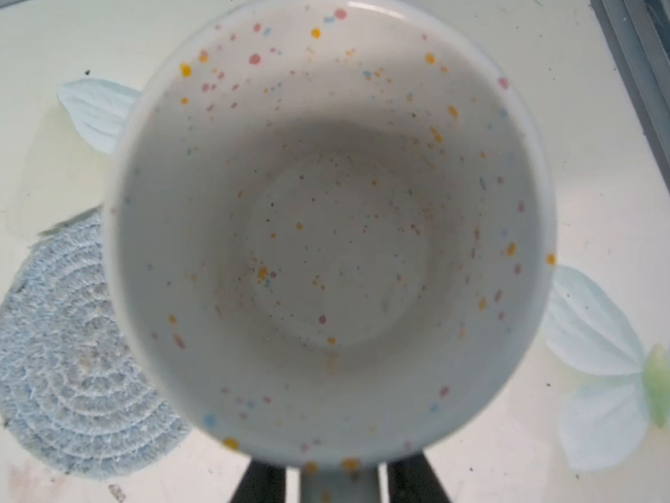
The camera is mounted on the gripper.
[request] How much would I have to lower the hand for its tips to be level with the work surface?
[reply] The drop is 8.4 cm.
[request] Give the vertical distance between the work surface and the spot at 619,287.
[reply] It's 0.0 cm up.
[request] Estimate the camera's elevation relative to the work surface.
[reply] The camera is at 18.4 cm.
